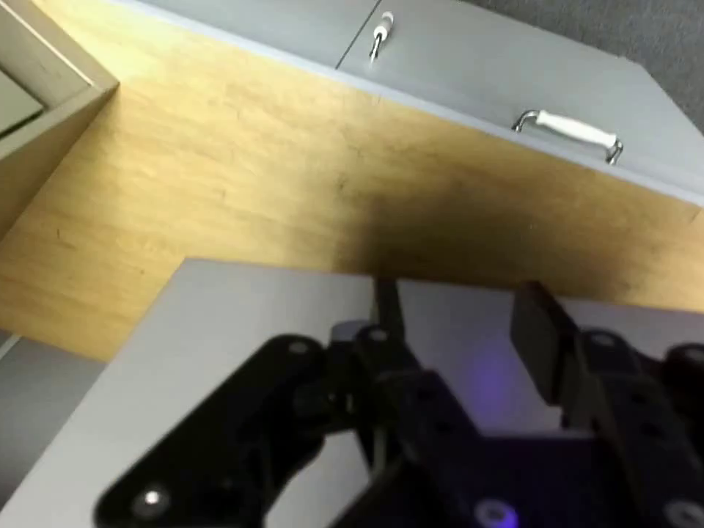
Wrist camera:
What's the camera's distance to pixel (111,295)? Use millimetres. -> about 813 millimetres
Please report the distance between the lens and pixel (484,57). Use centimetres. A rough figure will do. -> about 88 centimetres
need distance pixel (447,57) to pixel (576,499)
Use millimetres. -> about 818 millimetres
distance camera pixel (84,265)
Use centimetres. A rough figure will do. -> about 78 centimetres
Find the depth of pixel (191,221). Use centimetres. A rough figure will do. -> about 70 centimetres
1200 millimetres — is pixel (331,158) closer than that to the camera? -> yes
